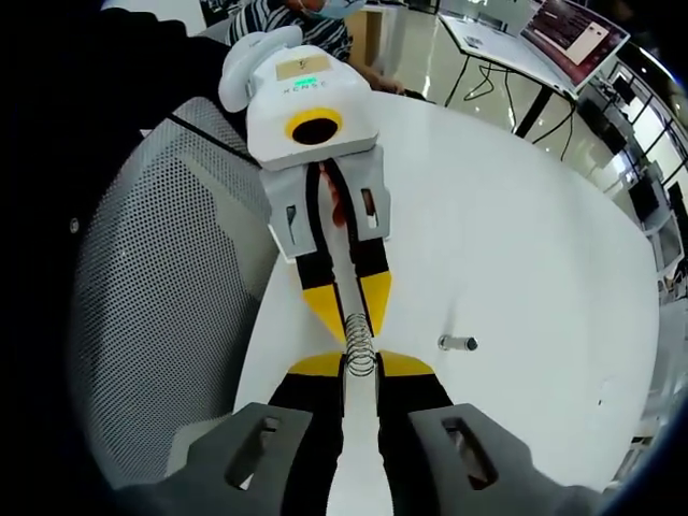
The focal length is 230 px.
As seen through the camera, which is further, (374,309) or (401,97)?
(401,97)

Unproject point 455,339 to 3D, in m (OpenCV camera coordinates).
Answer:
(0.093, 0.077, 0.182)

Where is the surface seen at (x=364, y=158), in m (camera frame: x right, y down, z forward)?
(0.008, -0.062, 0.138)

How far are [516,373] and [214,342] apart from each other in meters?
0.345

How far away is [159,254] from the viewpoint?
0.136 metres

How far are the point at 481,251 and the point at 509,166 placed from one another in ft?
0.612

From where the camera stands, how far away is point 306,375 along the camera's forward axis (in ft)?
0.265

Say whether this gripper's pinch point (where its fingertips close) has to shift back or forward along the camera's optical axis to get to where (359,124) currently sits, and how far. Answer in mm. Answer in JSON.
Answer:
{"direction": "back", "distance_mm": 26}

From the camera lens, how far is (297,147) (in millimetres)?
108

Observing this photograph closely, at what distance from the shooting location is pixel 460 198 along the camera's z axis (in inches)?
10.52

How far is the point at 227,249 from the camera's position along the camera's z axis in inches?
8.11

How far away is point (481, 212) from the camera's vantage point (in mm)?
260

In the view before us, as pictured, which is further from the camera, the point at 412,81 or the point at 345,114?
the point at 412,81

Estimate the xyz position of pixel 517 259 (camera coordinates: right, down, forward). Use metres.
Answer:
(0.212, 0.007, 0.238)

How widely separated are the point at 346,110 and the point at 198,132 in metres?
0.139

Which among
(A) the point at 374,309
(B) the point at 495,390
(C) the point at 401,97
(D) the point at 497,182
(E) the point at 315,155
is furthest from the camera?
(C) the point at 401,97

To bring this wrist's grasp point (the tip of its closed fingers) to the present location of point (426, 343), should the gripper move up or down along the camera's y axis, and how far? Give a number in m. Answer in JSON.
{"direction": "down", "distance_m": 0.027}

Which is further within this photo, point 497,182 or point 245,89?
point 497,182

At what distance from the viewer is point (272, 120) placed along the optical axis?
0.081 meters

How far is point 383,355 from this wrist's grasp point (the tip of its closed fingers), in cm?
2.3

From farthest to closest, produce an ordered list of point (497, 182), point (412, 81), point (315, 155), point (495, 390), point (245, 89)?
point (412, 81)
point (497, 182)
point (495, 390)
point (315, 155)
point (245, 89)

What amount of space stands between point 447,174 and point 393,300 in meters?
0.188

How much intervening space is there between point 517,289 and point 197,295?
1.159 feet

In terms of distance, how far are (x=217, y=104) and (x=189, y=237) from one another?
119mm

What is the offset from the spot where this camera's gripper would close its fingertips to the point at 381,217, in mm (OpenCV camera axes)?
(14, -85, 19)

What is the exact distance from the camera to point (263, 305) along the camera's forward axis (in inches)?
8.71

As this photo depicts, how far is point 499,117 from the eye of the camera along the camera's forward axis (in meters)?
1.385
